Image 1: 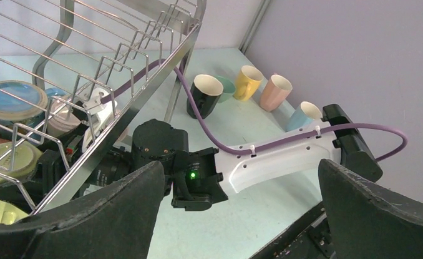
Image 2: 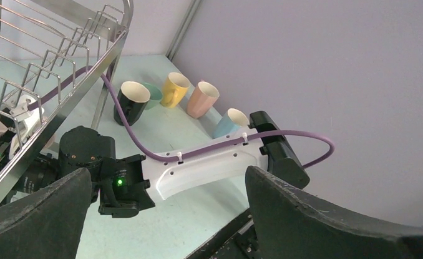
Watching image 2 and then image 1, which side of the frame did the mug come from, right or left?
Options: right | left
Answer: left
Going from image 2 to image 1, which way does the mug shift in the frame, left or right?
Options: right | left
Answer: right
